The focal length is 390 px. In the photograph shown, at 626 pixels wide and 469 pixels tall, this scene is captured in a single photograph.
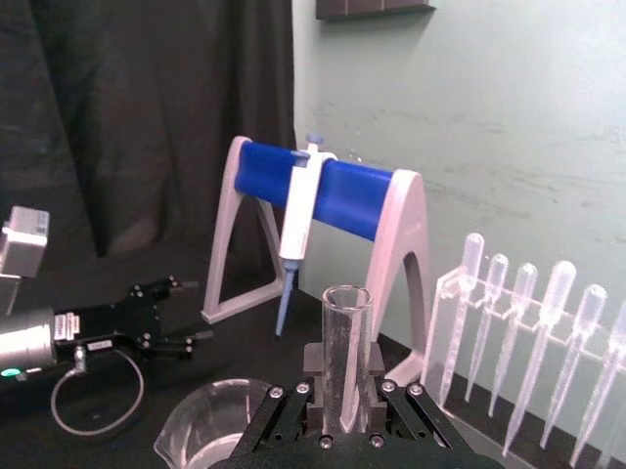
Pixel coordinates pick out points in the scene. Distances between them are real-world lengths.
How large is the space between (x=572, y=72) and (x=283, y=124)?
0.585 metres

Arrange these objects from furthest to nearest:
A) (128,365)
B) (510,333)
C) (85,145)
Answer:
(85,145) → (128,365) → (510,333)

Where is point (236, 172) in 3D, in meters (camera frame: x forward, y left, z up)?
(0.545, 0.108, 0.089)

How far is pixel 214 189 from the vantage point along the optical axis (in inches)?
35.23

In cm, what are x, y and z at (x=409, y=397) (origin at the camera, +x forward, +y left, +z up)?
(13.3, -3.4, -5.6)

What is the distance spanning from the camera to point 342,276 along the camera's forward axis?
1.077m

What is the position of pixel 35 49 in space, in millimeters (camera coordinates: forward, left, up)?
(609, 442, 297)

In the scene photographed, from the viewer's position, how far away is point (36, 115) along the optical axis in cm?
64.0

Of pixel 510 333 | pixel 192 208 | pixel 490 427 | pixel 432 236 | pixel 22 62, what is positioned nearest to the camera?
pixel 510 333

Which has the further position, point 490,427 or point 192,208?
point 192,208

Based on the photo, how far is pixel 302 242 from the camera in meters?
0.435

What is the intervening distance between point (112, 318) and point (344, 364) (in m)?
0.351

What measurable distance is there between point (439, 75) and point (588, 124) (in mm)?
256

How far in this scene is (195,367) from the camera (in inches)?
20.14

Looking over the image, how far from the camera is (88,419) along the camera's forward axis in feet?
1.393

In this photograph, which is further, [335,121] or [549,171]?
[335,121]

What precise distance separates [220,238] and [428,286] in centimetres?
30.4

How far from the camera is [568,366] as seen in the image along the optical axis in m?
0.297

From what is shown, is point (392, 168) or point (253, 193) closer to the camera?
point (253, 193)

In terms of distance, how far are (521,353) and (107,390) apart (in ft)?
2.406

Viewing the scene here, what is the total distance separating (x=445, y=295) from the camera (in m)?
0.346

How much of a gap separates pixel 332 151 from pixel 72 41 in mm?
557

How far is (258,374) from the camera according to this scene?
0.511m
